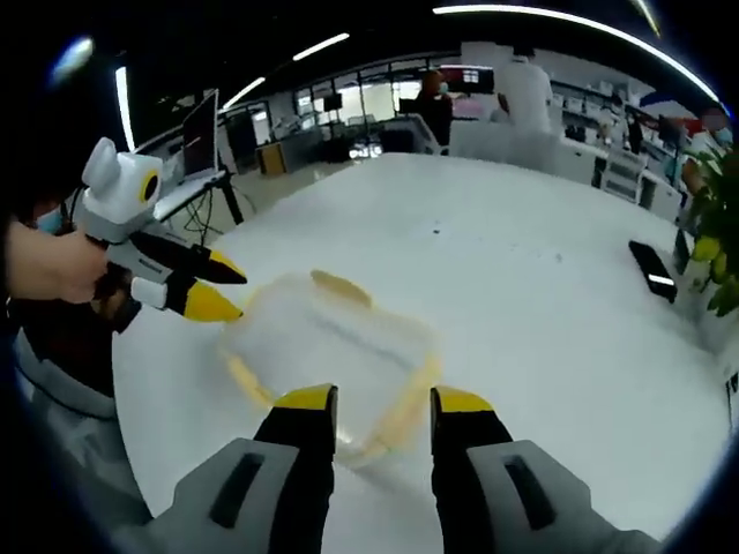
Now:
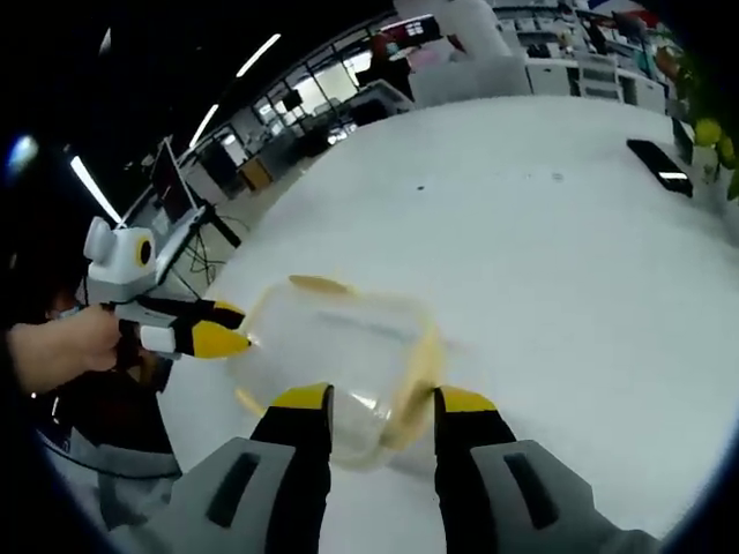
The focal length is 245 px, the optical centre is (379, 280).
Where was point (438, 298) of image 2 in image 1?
[429, 332]
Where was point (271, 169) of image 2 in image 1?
[288, 160]
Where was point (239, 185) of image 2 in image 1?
[252, 163]
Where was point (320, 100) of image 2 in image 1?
[357, 112]
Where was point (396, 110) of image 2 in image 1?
[425, 148]
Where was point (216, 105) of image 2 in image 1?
[263, 78]
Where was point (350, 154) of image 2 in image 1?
[374, 174]
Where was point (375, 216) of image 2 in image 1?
[387, 242]
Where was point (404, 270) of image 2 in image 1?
[404, 299]
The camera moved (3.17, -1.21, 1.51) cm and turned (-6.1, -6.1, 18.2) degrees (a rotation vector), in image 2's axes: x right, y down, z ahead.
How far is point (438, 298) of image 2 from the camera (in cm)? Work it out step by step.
Same point in image 1: (429, 332)
Lens distortion: small
Corrected for the turn = (429, 332) rotated by (6.1, 6.1, -18.2) degrees = (466, 284)
Disparity in x = 466 - 438 = 28 px
Pixels from centre = 466 - 379 = 87 px
Depth = (focal length * move right - pixels from centre * move ahead) / disparity = (245 * 3.17 - 87 * 1.51) / 28 = (776.65 - 131.37) / 28 = 645.28 / 28 = 23.0 cm
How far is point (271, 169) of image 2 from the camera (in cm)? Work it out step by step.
Same point in image 1: (288, 160)
Lens distortion: too large to triangulate
Depth ~ 423.6 cm
